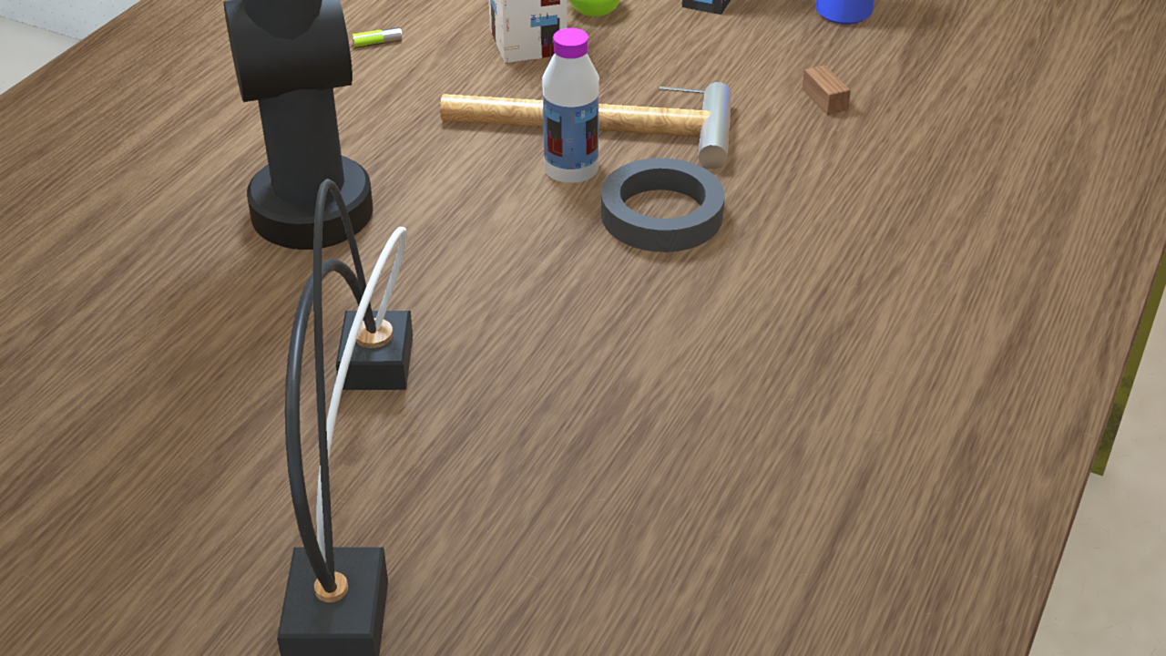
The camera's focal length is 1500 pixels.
Query: What's the length of the vector from the block at (826, 89) to the bottle at (570, 110) in m? Round it. Leave out the unit.
Result: 0.3
Query: Quick one: depth of point (489, 90) in m? Round it. Leave out the unit.
Result: 1.5
Query: Find the real distance, not the image one, between the battery at (377, 37) and point (673, 45). (in m) Round it. Leave out the unit.
Result: 0.3
